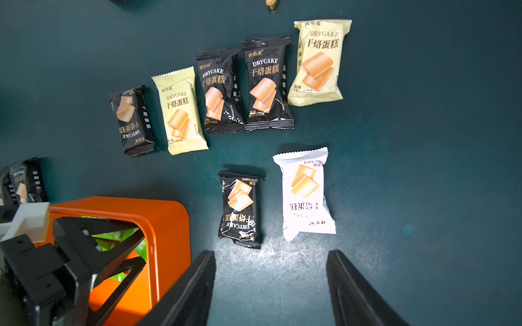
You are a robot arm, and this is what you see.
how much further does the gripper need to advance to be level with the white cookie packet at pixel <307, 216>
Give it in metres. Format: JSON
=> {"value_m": 0.085}
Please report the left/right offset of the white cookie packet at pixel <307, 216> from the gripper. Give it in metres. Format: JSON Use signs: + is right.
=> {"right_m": 0.046}
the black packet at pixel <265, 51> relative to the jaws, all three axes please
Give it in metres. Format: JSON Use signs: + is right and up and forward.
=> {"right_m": 0.002, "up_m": 0.098, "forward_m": 0.155}
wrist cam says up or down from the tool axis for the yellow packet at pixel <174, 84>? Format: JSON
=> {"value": "up"}
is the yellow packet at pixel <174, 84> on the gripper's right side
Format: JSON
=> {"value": false}
